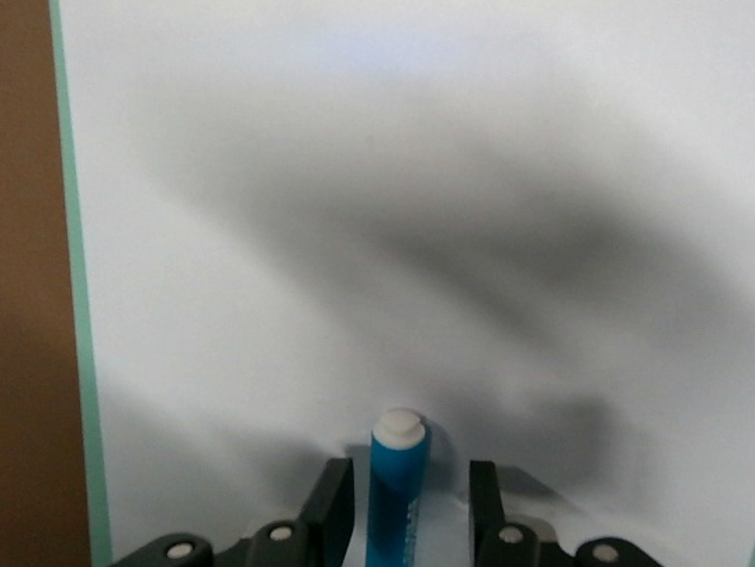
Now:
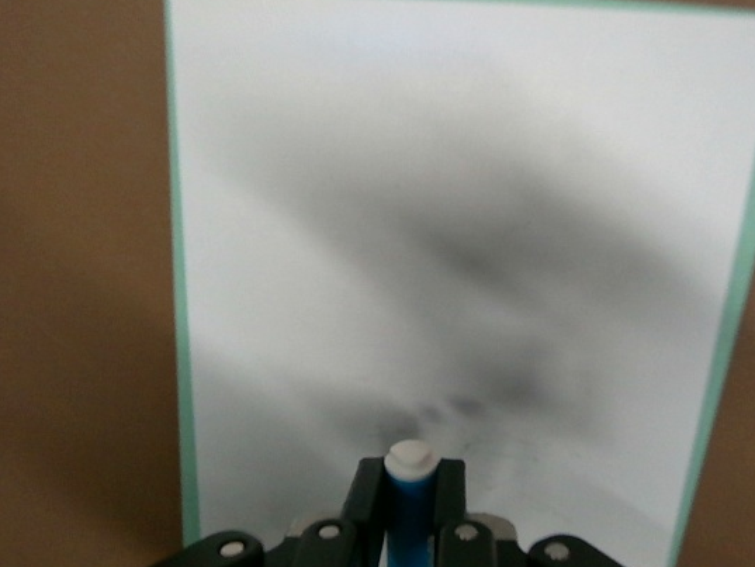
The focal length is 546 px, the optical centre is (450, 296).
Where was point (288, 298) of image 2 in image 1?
[223, 308]
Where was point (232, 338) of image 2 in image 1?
[150, 357]
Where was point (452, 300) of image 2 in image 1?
[441, 320]
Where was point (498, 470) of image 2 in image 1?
hidden
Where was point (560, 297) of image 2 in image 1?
[588, 322]
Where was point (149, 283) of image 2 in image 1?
[41, 280]
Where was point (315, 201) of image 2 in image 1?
[259, 179]
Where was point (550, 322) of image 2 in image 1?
[573, 355]
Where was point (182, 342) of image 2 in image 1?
[85, 359]
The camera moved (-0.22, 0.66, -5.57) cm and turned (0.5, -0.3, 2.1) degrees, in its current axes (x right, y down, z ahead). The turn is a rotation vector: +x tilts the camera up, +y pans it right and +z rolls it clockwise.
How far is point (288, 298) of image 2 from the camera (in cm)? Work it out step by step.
Match in image 1: (223, 308)
Lens distortion: small
With the camera's turn undone = (223, 308) rotated by (-0.5, 0.3, -2.1) degrees = (227, 321)
Shift in x = 227 - 288 = -61 px
Pixels from centre = 227 - 450 = -223 px
Depth = (focal length * move right - pixels from centre * move ahead) / shift = (546 * (-0.22) - (-223) * (-5.57)) / (-61) = (-120.12 - 1242.11) / (-61) = -1362.23 / (-61) = 22.3 cm
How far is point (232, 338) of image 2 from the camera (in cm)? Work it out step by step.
Match in image 1: (150, 357)
Lens distortion: small
With the camera's turn undone = (150, 357) rotated by (-0.5, 0.3, -2.1) degrees = (156, 373)
Shift in x = 156 - 232 = -76 px
Pixels from centre = 156 - 450 = -294 px
Depth = (focal length * move right - pixels from centre * move ahead) / shift = (546 * (-0.22) - (-294) * (-5.57)) / (-76) = (-120.12 - 1637.58) / (-76) = -1757.7 / (-76) = 23.1 cm
